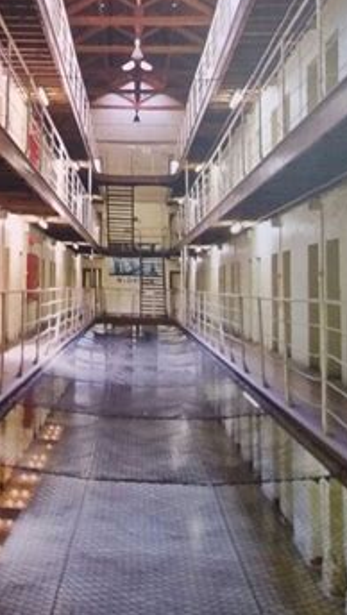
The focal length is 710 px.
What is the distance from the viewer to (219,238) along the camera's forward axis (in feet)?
54.2

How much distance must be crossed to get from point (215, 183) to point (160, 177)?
897cm

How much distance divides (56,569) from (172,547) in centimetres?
91

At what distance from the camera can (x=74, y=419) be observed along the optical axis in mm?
9548

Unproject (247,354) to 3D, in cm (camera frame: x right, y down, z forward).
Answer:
(113, 66, 1081)

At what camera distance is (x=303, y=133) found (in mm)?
5757

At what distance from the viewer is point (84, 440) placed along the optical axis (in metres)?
8.49

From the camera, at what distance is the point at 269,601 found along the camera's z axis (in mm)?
5265

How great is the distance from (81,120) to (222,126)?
10.4 ft

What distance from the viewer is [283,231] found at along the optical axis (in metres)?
10.6

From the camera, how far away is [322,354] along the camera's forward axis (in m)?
4.91

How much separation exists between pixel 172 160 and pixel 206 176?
21.3 feet

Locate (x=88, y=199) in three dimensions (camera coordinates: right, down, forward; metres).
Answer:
(-2.25, -2.95, 18.67)

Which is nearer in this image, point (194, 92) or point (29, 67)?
point (29, 67)

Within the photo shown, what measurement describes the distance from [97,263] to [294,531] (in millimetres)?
19245

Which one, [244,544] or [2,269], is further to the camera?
[2,269]

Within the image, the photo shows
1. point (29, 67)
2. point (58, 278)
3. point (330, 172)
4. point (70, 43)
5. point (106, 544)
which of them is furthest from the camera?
point (58, 278)

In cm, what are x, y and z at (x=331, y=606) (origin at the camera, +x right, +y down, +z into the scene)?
(117, 215, 550)

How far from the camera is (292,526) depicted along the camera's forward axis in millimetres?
7170

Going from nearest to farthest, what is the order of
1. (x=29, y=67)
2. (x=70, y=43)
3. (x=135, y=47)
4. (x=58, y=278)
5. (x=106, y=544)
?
(x=106, y=544), (x=29, y=67), (x=70, y=43), (x=135, y=47), (x=58, y=278)

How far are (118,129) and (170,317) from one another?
21.1ft

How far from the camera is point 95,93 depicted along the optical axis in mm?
21386

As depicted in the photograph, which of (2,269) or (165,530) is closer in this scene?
(165,530)
